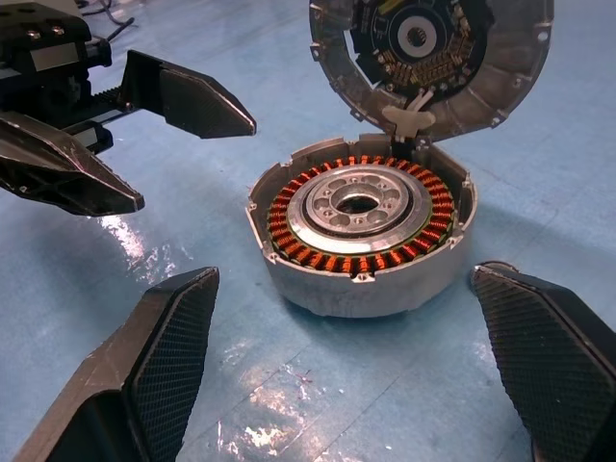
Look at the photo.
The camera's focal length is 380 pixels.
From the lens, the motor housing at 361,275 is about one hundred thirty-four millimetres away.
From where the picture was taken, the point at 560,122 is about two hundred thirty-three millimetres away.
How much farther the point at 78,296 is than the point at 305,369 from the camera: forty-eight millimetres.
